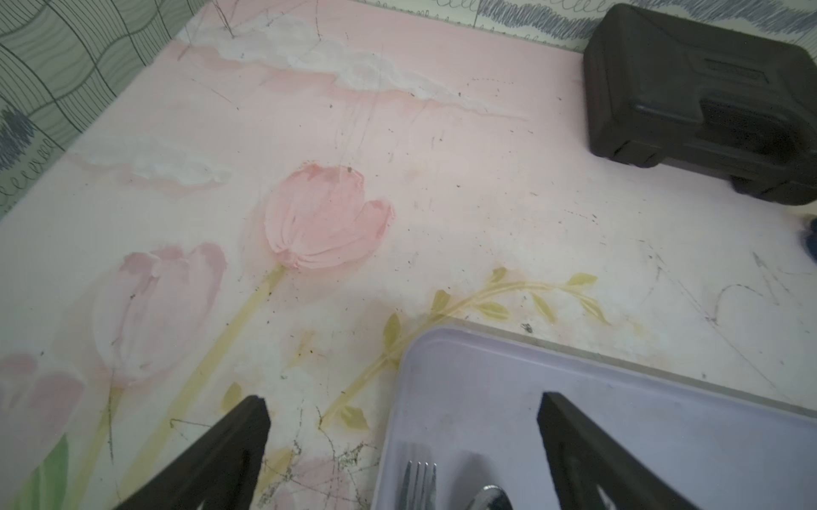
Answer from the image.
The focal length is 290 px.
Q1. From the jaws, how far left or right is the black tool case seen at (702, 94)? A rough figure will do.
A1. Right by 28 centimetres.

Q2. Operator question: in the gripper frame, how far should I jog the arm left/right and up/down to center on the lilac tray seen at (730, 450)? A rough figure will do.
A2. Right by 23 centimetres / down by 12 centimetres.

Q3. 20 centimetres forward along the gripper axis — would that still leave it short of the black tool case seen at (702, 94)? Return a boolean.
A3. True

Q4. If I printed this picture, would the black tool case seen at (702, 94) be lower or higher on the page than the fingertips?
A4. Higher.

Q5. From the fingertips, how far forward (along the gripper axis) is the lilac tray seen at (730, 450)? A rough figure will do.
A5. Roughly 6 centimetres.

